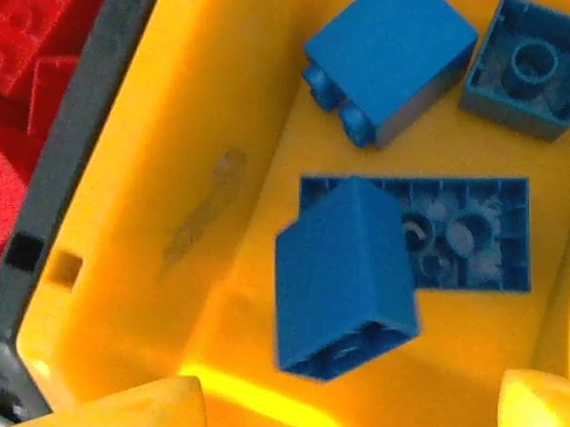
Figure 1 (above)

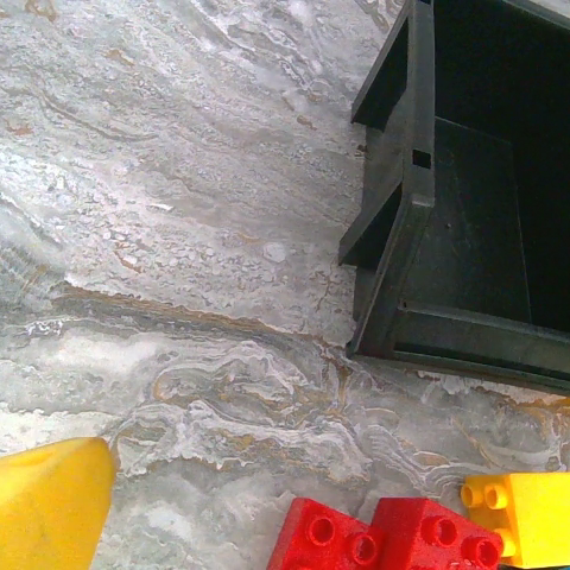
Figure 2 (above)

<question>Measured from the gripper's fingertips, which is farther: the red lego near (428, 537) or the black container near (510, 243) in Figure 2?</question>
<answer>the black container</answer>
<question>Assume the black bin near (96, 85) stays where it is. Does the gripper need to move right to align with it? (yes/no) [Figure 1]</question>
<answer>no</answer>
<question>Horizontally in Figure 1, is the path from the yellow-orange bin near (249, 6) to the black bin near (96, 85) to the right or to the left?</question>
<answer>left</answer>
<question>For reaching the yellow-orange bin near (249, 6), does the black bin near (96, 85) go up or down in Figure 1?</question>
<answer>up</answer>
